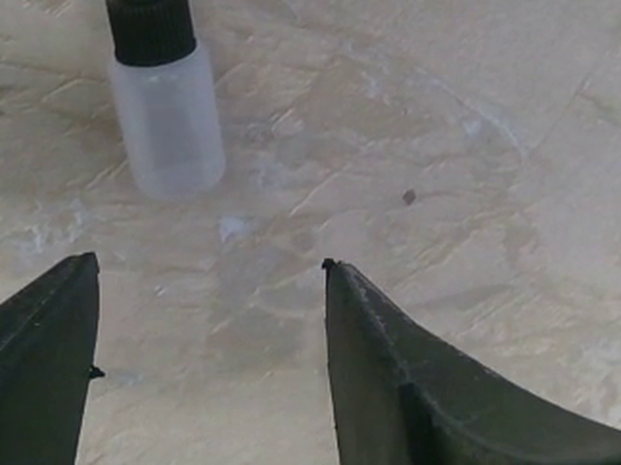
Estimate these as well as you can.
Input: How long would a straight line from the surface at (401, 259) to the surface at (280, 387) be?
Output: Around 54 mm
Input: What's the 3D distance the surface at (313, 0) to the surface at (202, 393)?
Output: Around 117 mm
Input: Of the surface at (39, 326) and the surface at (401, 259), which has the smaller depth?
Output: The surface at (39, 326)
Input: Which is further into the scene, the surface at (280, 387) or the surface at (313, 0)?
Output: The surface at (280, 387)
